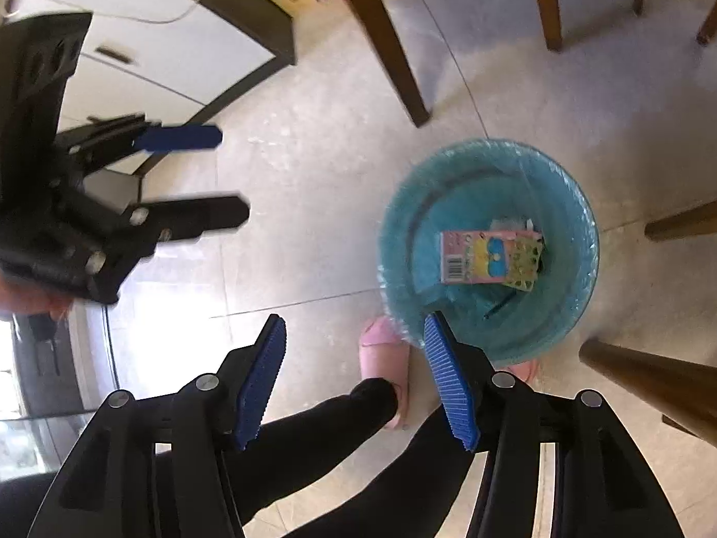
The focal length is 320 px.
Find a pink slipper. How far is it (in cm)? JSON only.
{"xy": [383, 351], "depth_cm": 58.6}
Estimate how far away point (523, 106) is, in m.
0.537
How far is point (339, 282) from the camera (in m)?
0.704
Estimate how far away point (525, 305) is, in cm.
42.8
